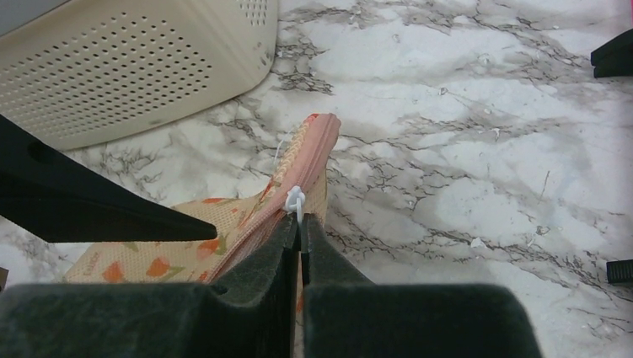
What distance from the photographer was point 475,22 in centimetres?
32.9

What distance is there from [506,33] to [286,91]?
0.690ft

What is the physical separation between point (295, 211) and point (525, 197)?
0.199 metres

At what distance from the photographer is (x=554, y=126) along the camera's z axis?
271 millimetres

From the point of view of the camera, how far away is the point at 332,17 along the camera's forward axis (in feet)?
1.299

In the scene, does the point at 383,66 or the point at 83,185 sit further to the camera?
the point at 383,66

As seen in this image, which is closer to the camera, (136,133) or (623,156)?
(623,156)

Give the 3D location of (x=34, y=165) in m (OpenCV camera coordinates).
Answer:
(-0.091, -0.004, 0.117)

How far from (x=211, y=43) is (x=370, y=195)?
0.192 m

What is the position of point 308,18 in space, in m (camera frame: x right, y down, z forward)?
(-0.009, -0.181, 0.408)

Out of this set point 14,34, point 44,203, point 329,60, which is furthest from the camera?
point 329,60

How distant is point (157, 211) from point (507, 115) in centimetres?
26.4

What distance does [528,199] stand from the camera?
0.849ft

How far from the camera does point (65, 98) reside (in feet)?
1.173

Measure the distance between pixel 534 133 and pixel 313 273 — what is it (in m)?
0.257

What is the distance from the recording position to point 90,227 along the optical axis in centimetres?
14.6

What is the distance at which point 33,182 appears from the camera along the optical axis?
0.379ft

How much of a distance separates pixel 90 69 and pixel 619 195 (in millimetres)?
427

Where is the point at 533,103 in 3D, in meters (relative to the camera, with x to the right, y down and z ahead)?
(0.170, -0.059, 0.283)

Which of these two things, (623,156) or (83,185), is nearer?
(83,185)

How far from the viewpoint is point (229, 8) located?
12.35 inches

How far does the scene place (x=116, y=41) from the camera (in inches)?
11.84

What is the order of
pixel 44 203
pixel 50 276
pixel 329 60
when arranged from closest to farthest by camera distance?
pixel 44 203
pixel 329 60
pixel 50 276
